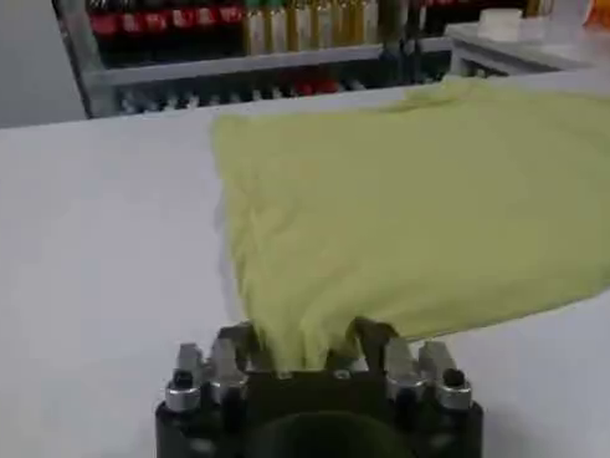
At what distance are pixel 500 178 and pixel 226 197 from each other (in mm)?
253

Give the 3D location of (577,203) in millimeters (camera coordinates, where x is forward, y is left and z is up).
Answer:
(349, -223, 21)

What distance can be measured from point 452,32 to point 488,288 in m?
1.115

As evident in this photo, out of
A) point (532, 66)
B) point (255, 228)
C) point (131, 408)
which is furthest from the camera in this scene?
point (532, 66)

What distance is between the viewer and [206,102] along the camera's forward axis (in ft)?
4.525

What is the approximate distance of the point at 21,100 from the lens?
1.653 meters

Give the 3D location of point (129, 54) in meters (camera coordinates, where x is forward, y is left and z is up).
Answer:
(1.201, 0.526, 0.523)

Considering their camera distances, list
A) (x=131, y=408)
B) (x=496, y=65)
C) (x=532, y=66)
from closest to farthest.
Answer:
1. (x=131, y=408)
2. (x=532, y=66)
3. (x=496, y=65)

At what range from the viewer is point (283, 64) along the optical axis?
1281mm

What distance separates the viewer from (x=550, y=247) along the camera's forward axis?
0.303 metres

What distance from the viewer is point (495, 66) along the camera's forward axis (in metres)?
1.067

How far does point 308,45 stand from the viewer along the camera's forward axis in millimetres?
1293

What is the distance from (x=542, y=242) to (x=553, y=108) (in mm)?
308

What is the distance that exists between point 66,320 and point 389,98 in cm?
53.8

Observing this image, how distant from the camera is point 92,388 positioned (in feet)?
0.694

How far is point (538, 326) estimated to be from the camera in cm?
24.7

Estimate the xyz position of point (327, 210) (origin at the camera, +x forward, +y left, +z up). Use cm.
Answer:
(33.2, -1.7, 1.4)

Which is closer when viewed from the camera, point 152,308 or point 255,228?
point 152,308

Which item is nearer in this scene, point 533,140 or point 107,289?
point 107,289

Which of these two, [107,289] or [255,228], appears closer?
[107,289]

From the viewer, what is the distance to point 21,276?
29.3 centimetres

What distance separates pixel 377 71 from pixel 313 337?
1.359 metres
